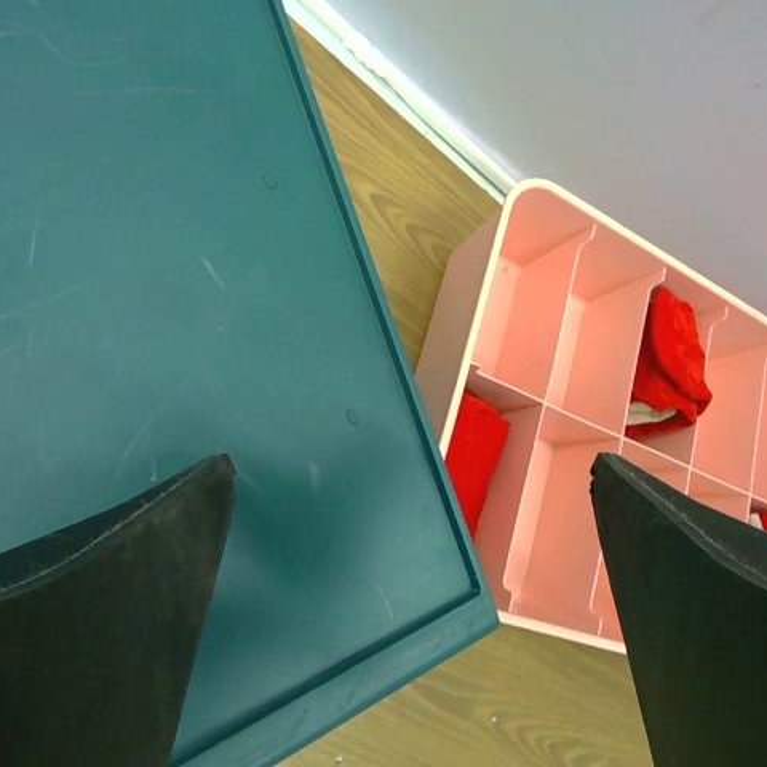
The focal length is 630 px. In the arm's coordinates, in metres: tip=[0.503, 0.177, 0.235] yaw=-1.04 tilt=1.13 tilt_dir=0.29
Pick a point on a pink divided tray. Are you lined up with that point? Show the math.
Pink divided tray: pixel (576, 528)
Going straight down, the gripper lands at: (336, 481)
Error right in the image ~ 0.193 m
Error up in the image ~ -0.019 m
Image right, in the arm's axes = (cos(yaw), sin(yaw)) = (cos(-1.04), sin(-1.04)) = (0.506, -0.862)
Image up, in the arm's axes = (-sin(yaw), cos(yaw)) = (0.862, 0.506)
Move = error right * image right + error up * image up = 0.193 * (0.506, -0.862) + (-0.019) * (0.862, 0.506) = (0.081, -0.176) m
Target = tip + move = (0.503, 0.177) + (0.081, -0.176) = (0.584, 0.001) m
Length of the move = sqrt(0.081**2 + (-0.176)**2) = 0.194 m
Lined up (within 0.02 m)? 0.194 >= 0.02, so no
